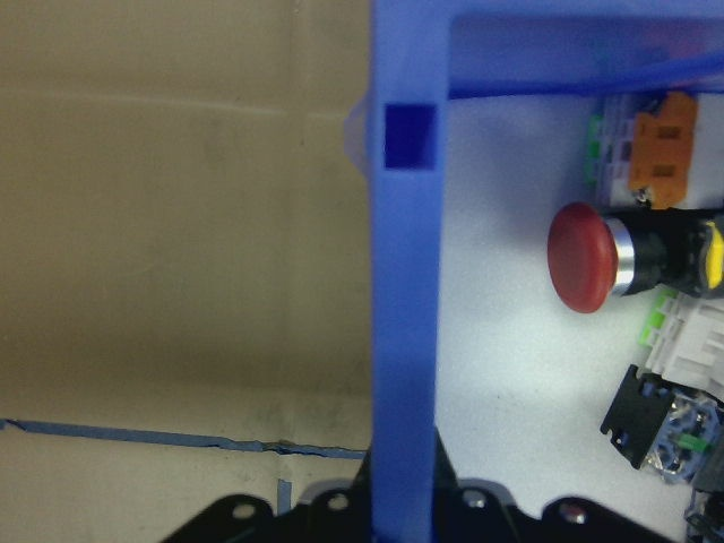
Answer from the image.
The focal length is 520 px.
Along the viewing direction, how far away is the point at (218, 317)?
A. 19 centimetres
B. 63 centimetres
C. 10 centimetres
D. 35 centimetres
D. 35 centimetres
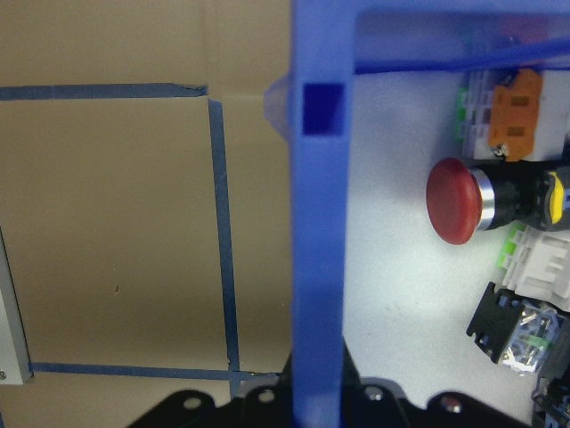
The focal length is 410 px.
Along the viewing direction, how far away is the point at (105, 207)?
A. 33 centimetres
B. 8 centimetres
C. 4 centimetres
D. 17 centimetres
A. 33 centimetres
